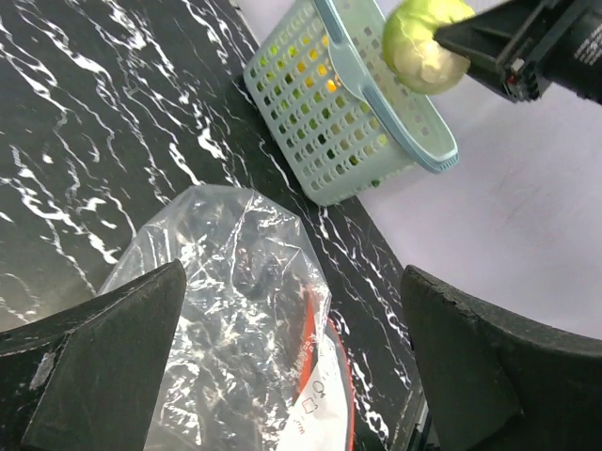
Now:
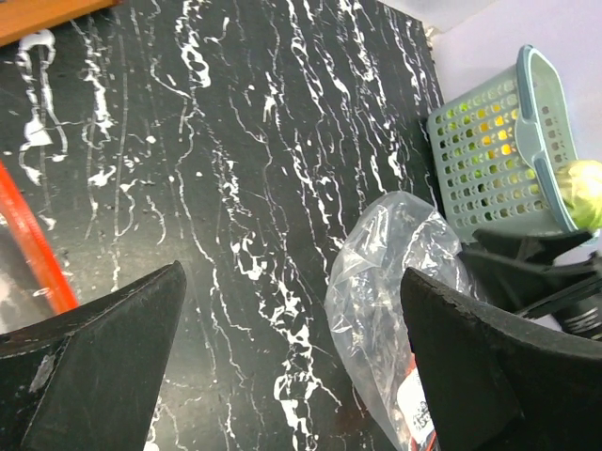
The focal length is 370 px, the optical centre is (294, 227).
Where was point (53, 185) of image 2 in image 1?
out of view
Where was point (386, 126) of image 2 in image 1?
[183, 100]
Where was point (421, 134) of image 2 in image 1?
[241, 96]
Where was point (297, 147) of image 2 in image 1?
[24, 173]
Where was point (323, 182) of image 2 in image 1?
[90, 208]
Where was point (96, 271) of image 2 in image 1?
out of view
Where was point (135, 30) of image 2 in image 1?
out of view
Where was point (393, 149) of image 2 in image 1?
[203, 126]
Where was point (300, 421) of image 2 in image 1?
out of view
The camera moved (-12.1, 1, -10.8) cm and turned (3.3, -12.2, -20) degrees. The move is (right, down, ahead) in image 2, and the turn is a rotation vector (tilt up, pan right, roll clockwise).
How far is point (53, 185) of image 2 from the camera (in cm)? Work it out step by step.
Match in image 1: out of view, so can't triangulate
Depth by eye ≈ 25.1 cm
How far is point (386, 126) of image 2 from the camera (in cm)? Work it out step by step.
Match in image 1: (183, 100)
Lens distortion: small
Without the rotation = (183, 100) rotated by (-3.3, 12.2, 20) degrees = (308, 111)
Shift in x = 308 - 386 = -78 px
Pixels from centre = 308 - 294 = 14 px
Depth = (focal length × move right - pixels from centre × move ahead) / shift = (370 × (-12.1) - 14 × (-10.8)) / (-78) = (-4477 - (-151.2)) / (-78) = -4325.8 / (-78) = 55.5 cm
